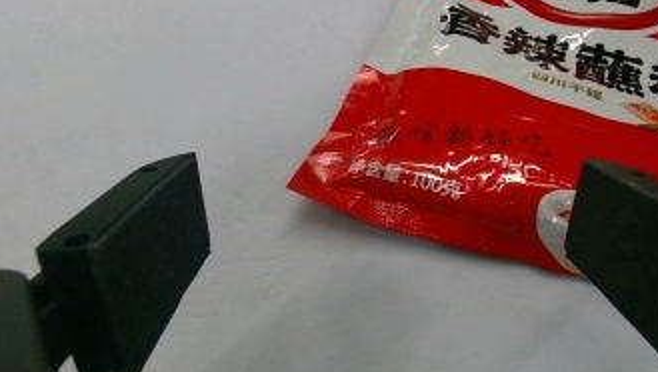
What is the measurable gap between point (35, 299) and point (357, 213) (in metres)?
0.099

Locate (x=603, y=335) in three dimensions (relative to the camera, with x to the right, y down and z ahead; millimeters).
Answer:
(83, 45, 125)

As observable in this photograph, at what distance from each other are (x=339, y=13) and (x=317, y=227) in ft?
0.367

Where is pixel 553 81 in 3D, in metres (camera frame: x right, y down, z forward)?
(0.087, -0.041, 0.162)

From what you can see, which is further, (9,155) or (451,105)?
(9,155)

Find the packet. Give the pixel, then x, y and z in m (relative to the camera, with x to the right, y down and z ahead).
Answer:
(575, 99), at (0.093, -0.033, 0.156)

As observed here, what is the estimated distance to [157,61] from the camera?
20.4 centimetres

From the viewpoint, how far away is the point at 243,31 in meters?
0.208

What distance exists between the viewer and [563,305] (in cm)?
13.1

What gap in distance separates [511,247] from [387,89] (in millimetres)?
78

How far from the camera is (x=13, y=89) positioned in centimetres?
20.3

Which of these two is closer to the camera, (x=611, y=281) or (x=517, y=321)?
(x=611, y=281)

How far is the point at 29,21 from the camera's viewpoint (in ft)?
0.745

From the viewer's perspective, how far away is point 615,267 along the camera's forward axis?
0.082 meters

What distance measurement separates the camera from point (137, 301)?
76 mm

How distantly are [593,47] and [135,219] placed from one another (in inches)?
7.20

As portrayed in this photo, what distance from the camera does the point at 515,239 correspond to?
140mm

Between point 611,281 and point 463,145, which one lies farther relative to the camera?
point 463,145
